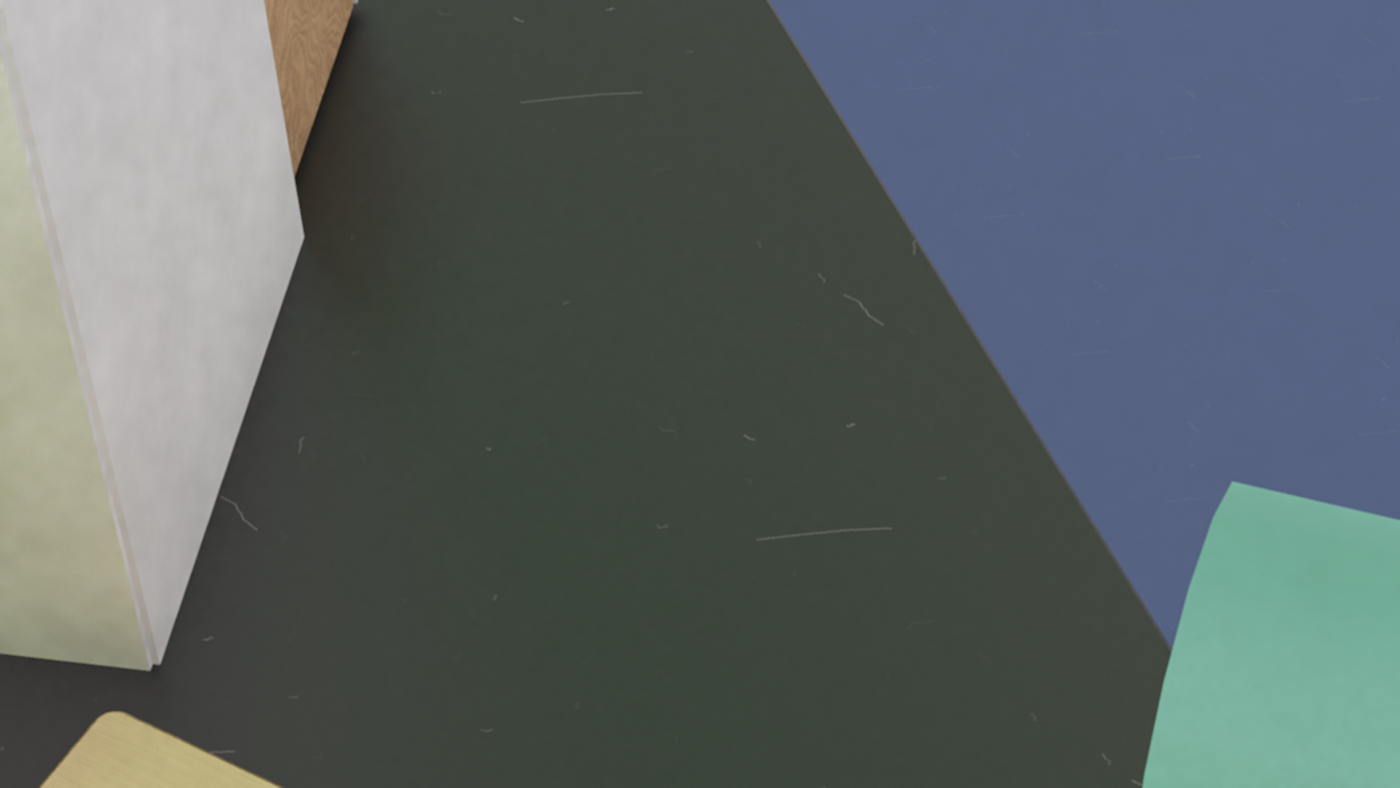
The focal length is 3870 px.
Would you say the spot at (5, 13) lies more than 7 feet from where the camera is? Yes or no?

no

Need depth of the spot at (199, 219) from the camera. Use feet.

5.1

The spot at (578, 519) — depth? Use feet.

5.2

